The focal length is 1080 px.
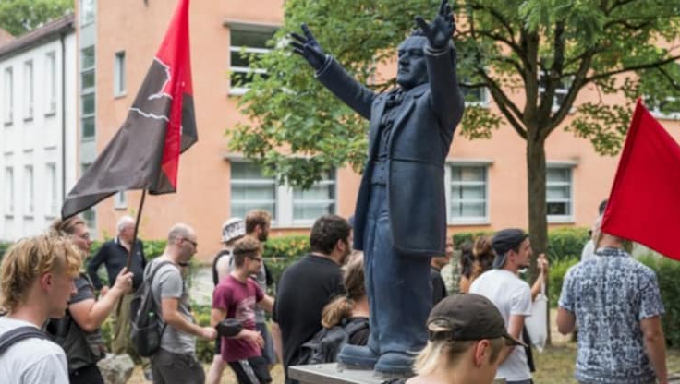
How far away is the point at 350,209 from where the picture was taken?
30.2m

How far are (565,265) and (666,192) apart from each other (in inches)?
539

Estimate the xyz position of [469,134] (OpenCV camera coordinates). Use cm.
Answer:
(214, -95, 1774)

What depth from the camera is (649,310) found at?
6.15 meters

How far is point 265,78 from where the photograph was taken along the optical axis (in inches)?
657

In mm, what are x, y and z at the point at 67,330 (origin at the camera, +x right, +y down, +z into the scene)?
(-1589, 806, 6274)

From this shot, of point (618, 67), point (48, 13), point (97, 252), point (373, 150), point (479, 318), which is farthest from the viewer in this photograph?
point (48, 13)

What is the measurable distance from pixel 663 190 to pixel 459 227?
26614mm

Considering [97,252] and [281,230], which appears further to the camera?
[281,230]

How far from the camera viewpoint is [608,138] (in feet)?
56.2

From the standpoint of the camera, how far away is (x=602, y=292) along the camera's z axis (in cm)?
625

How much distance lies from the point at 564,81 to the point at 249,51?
5601 millimetres

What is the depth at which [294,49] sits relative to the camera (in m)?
5.32

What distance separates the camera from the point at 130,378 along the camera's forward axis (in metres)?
12.5

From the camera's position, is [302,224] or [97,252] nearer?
[97,252]

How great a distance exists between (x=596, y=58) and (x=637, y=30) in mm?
912

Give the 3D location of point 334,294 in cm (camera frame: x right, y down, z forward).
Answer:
(-3, 65, 688)

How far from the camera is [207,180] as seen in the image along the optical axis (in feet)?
91.4

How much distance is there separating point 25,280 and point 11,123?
125ft

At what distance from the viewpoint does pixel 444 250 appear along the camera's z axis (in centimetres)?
490

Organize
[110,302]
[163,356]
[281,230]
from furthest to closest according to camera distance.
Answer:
1. [281,230]
2. [163,356]
3. [110,302]

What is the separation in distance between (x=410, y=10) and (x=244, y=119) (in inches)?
581

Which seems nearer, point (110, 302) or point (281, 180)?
point (110, 302)
